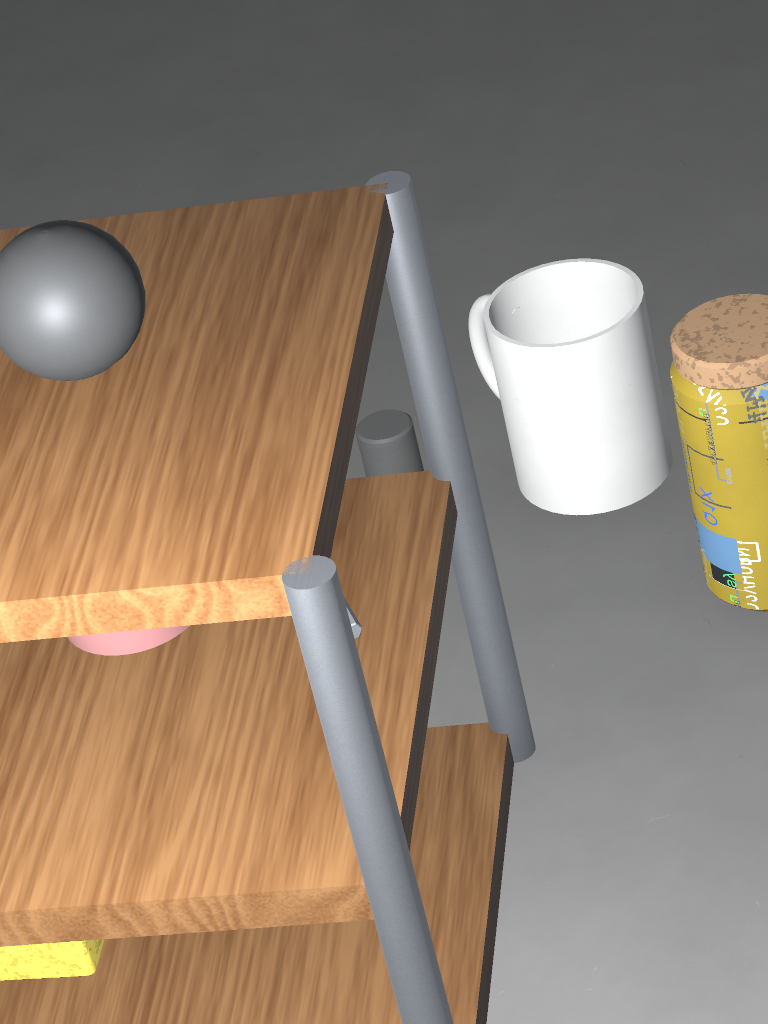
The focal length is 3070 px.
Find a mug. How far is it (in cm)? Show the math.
Position in the image: (576, 389)
Edge pixels: (547, 263), (591, 514)
Size in the image = sqrt((591 - 547)**2 + (514 - 263)**2) = 255 px
Physical size ~ 13.2 cm
Depth = focal length * physical size / size in the image = 3070 * 13.2 / 255 = 158.9 cm
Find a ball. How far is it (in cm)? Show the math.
Position in the image: (68, 300)
Edge pixels: (72, 221), (72, 380)
Size in the image = 380 - 221 = 159 px
Physical size ~ 6.0 cm
Depth = focal length * physical size / size in the image = 3070 * 6.0 / 159 = 115.8 cm
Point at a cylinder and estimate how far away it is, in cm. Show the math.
Position in the image: (388, 443)
Edge pixels: (360, 450), (415, 437)
Size in the image = sqrt((415 - 360)**2 + (450 - 437)**2) = 57 px
Physical size ~ 2.9 cm
Depth = focal length * physical size / size in the image = 3070 * 2.9 / 57 = 156.2 cm
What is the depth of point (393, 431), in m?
1.597
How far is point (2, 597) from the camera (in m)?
1.077
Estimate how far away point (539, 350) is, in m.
1.524
